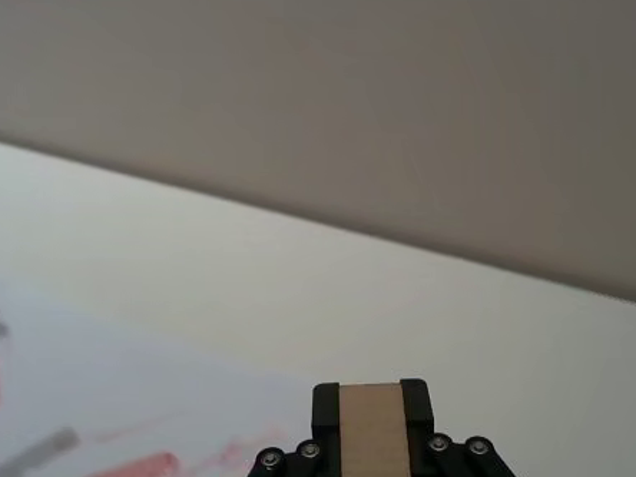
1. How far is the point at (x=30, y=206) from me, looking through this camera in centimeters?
39.6
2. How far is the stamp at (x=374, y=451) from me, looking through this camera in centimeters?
14.1
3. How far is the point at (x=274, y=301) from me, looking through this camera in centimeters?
33.6
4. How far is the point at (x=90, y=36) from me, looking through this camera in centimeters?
37.7
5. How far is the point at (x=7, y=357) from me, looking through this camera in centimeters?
30.4
